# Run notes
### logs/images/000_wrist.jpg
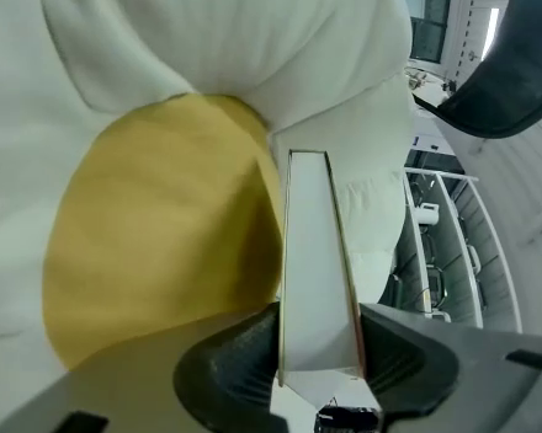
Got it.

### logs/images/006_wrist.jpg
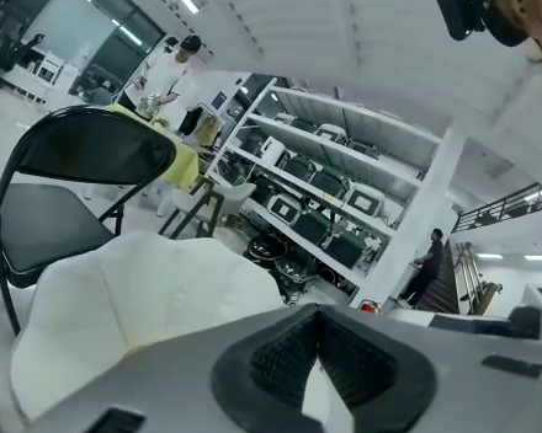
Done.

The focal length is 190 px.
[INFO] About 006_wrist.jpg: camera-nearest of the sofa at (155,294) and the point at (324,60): sofa at (155,294)
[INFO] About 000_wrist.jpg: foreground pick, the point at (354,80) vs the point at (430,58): point at (354,80)
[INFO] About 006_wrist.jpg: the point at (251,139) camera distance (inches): 81.8
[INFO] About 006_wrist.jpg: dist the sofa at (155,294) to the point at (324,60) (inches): 132.5
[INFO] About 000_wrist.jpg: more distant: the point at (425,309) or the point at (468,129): point at (425,309)
